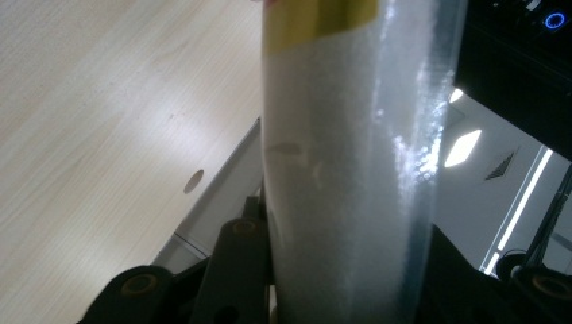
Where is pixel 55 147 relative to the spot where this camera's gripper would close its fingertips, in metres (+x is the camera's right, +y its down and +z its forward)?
(-0.173, -0.017, 0.095)

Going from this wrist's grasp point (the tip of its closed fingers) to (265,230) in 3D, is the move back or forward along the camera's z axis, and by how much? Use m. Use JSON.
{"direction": "back", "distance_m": 0.035}

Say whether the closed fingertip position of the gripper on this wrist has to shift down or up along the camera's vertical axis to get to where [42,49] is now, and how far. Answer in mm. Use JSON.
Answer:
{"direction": "up", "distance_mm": 70}

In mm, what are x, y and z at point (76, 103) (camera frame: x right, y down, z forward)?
(-147, -41, 204)

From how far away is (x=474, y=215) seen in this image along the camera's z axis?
2.291m

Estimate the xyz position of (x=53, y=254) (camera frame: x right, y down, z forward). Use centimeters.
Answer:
(-21.0, 8.4, 26.3)

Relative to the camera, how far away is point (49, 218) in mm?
236

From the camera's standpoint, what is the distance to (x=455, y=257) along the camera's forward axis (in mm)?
68

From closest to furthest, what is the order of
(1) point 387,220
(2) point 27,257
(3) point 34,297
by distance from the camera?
(1) point 387,220 < (2) point 27,257 < (3) point 34,297

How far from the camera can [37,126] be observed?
18.5 centimetres

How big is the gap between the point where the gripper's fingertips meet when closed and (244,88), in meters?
0.418

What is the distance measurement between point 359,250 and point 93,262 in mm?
377

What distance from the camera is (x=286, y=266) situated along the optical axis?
0.068 m

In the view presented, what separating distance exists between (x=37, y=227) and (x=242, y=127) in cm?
40.6

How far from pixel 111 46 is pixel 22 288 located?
0.221 metres

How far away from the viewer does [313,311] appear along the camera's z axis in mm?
64

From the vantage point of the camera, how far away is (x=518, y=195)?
7.435 feet

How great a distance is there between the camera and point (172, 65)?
28.4cm

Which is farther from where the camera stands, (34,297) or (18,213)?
(34,297)

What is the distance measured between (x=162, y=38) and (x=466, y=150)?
8.851 ft

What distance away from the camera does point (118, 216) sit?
1.096ft

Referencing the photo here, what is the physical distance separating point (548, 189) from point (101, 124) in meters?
2.959

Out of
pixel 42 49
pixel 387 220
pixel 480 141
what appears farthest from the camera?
pixel 480 141

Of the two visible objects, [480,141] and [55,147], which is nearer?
[55,147]

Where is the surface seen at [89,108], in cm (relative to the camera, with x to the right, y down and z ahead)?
(-14.6, -4.0, 21.7)

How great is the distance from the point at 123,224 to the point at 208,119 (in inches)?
7.00

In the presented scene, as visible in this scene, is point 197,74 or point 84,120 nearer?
point 84,120
